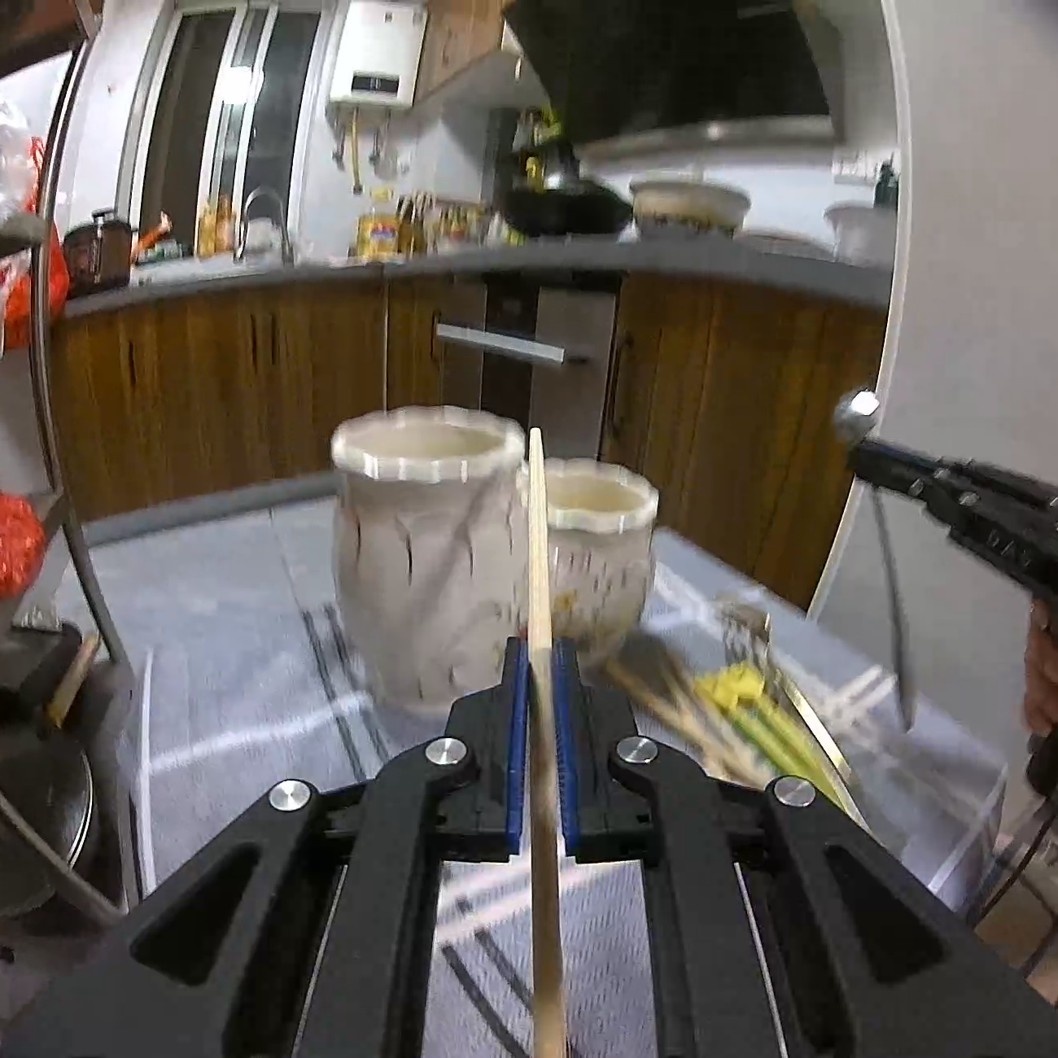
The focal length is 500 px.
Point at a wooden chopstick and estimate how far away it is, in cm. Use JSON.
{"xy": [539, 615], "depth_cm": 13.3}
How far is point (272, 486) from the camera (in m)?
1.476
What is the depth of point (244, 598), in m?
1.085
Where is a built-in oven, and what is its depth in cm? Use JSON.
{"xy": [526, 347], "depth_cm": 79.6}
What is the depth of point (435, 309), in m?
1.157
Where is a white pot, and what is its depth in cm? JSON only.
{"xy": [430, 523], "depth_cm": 18.5}
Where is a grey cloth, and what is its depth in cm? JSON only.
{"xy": [255, 699], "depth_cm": 22.1}
